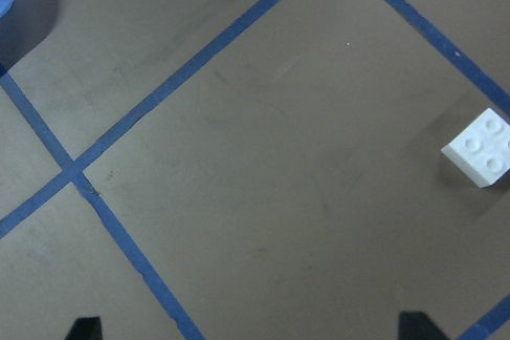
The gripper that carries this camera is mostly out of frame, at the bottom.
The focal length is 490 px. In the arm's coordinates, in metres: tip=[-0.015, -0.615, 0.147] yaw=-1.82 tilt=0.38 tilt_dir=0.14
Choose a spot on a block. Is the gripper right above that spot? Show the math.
Block: at (489, 146)
Spot straight below the gripper: (269, 300)
Offset right in the picture ≈ 0.129 m
Offset up in the picture ≈ 0.083 m
Picture right, in the arm's axes = (cos(yaw), sin(yaw)) = (cos(-1.82), sin(-1.82)) = (-0.247, -0.969)
Picture up, in the arm's axes = (-sin(yaw), cos(yaw)) = (0.969, -0.247)
Move = offset right × picture right + offset up × picture up = 0.129 × (-0.247, -0.969) + 0.083 × (0.969, -0.247) = (0.049, -0.146) m
Goal = tip + move = (-0.015, -0.615) + (0.049, -0.146) = (0.034, -0.761) m
Distance to move = √(0.049² + (-0.146)²) = 0.154 m
Lined up (within 0.02 m)? 0.154 ≥ 0.02, so no
